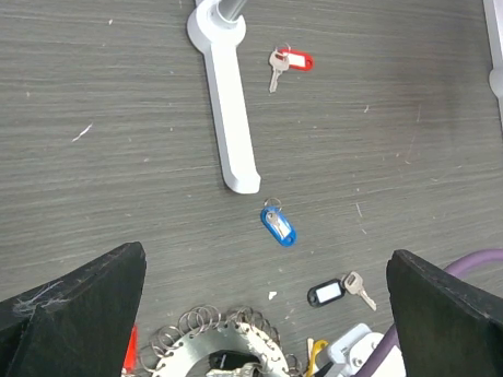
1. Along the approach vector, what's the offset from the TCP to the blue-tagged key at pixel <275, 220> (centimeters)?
19.6 cm ahead.
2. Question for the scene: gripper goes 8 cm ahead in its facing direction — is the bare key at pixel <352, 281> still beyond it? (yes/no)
yes
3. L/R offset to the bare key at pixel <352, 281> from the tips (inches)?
I'd say 3.7 in to the right.
